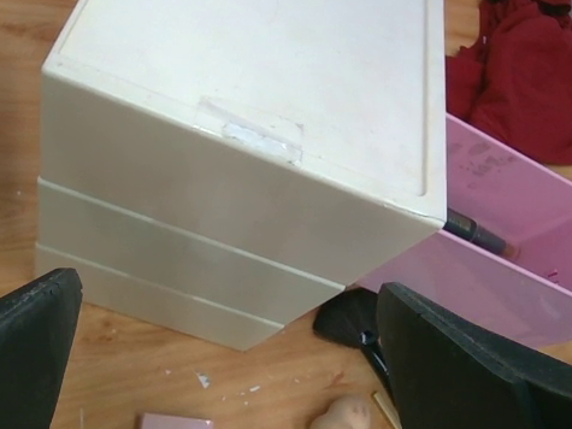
Need the left-right offset of the black brush near (346, 315) wrt the fingertips. Use inches. Format: JSON Use signs: + is right.
=> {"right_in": 4}
Along the approach vector, what's the offset from the TCP to the black brush near (346, 315)? Use inches. Format: JSON
=> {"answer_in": 6}
